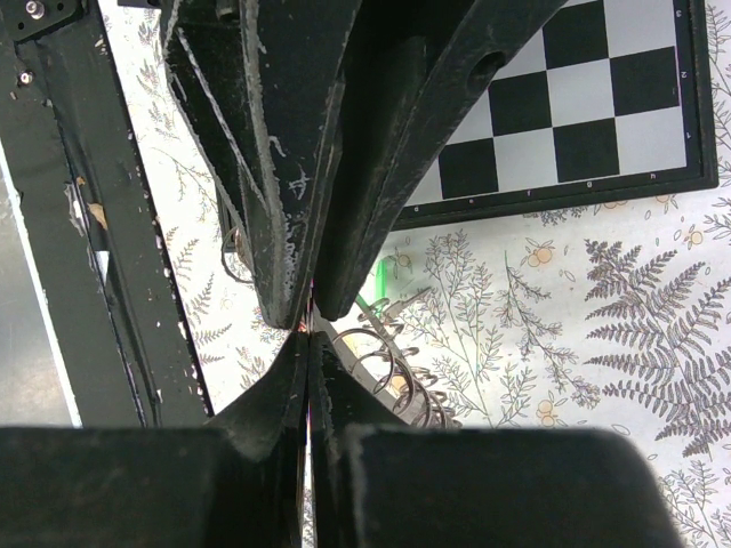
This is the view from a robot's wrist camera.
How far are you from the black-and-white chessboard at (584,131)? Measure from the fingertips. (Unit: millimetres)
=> 253
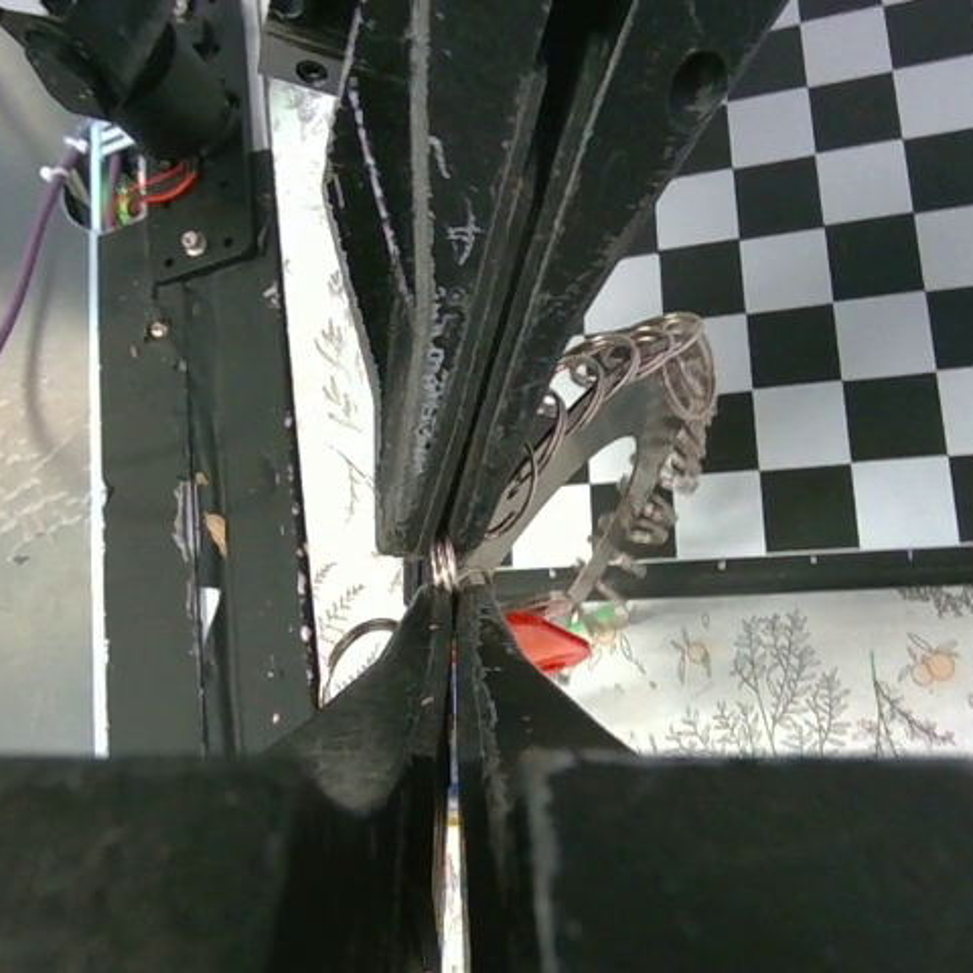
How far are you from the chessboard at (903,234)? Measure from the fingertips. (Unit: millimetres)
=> 315
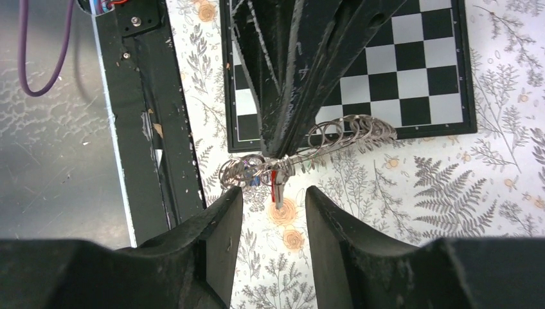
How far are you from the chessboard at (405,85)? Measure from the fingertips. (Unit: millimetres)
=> 281
